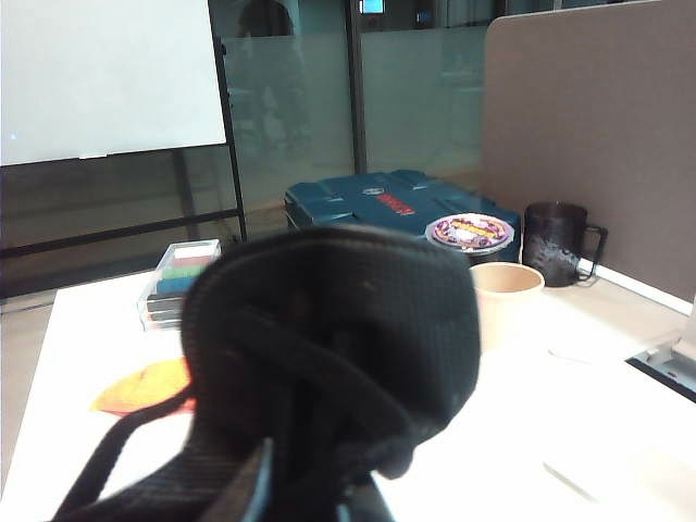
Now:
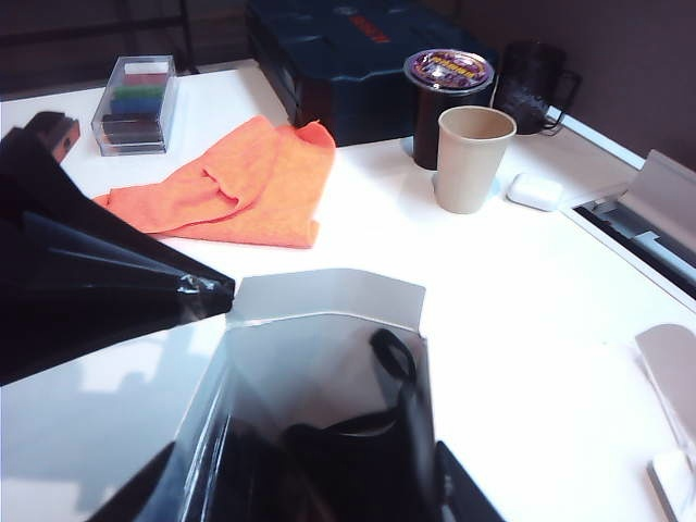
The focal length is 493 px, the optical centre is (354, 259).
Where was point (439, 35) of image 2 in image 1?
[460, 204]
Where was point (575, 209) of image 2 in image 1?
[628, 361]
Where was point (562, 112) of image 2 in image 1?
[594, 263]
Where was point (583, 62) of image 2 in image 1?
[605, 216]
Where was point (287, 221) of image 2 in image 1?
hidden
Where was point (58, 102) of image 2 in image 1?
[112, 287]
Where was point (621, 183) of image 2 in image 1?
[672, 330]
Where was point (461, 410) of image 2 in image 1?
out of view
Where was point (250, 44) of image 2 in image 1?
[290, 225]
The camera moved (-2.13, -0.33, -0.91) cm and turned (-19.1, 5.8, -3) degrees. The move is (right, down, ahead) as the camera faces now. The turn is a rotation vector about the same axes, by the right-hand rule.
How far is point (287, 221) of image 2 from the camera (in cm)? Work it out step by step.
Match in image 1: hidden, so can't triangulate
Depth ~ 48.2 cm
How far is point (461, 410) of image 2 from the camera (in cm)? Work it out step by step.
Match in image 1: out of view, so can't triangulate
Depth ~ 35.3 cm
